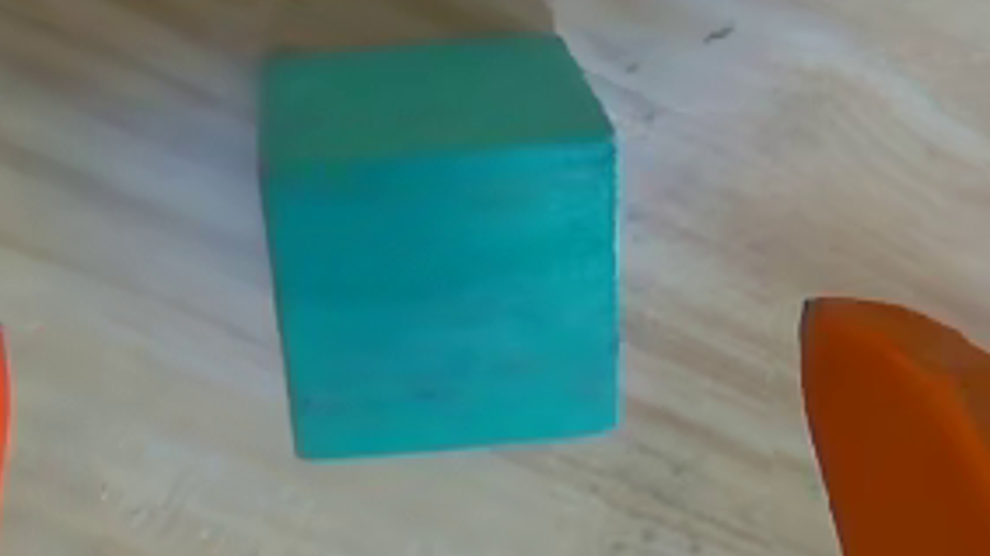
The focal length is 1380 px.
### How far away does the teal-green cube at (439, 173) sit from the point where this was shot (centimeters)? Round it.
approx. 15 centimeters

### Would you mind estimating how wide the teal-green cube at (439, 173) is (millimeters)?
approx. 39 millimeters

